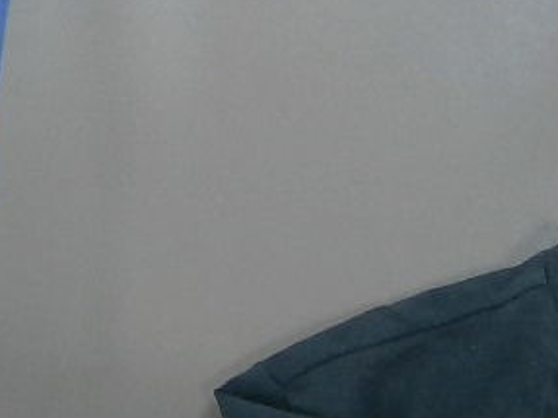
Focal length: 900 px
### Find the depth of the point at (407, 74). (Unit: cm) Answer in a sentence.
The camera sees the point at (407, 74) at a depth of 41.6 centimetres.

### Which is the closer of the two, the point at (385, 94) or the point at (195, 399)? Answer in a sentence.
In the comparison between the point at (385, 94) and the point at (195, 399), the closer to the camera is the point at (195, 399).

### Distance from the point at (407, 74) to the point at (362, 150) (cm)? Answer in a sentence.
The distance of the point at (362, 150) from the point at (407, 74) is about 4.4 centimetres.

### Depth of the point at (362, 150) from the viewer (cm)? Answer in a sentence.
From the look of it, the point at (362, 150) is 39.9 centimetres from the camera.

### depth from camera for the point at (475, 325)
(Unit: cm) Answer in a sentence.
In this image, the depth of the point at (475, 325) is roughly 36.1 centimetres.

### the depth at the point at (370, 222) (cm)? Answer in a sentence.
The distance from the camera to the point at (370, 222) comes out to 38.5 centimetres.

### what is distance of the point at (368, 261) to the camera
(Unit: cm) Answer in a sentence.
From the lens, the point at (368, 261) is about 37.8 centimetres away.

